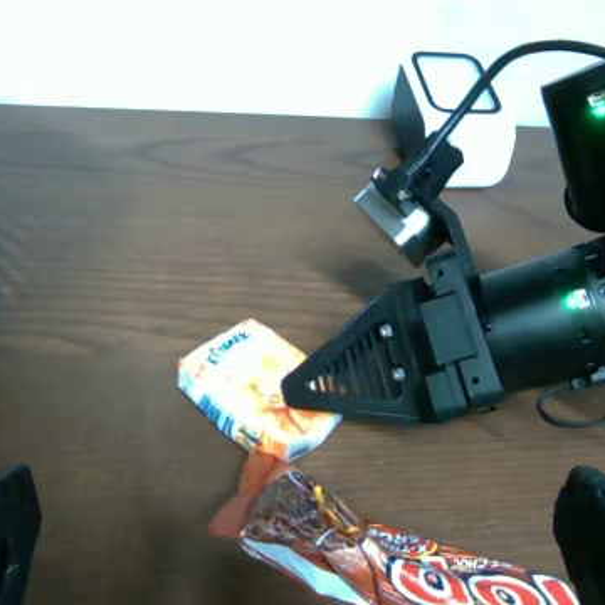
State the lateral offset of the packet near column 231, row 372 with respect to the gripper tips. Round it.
Looks like 3 centimetres to the left.
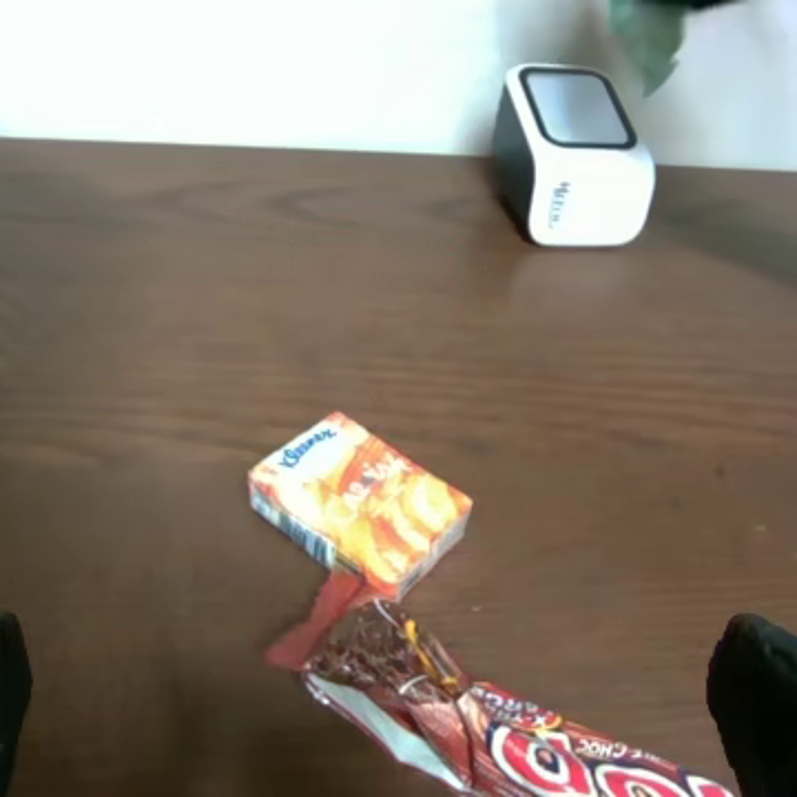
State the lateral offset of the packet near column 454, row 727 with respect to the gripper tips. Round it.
Looks like 3 centimetres to the right.
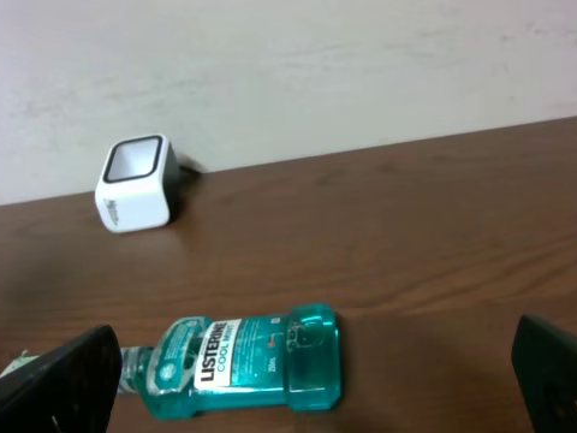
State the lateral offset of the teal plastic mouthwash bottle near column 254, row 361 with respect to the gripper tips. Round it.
Looks like 4 centimetres to the left.
